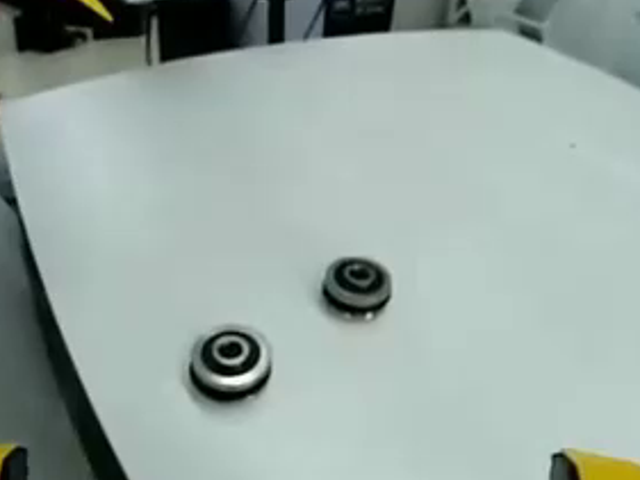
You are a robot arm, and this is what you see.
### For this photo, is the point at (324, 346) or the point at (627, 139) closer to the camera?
The point at (324, 346)

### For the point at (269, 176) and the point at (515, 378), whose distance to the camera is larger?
The point at (269, 176)

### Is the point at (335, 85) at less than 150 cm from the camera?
Yep

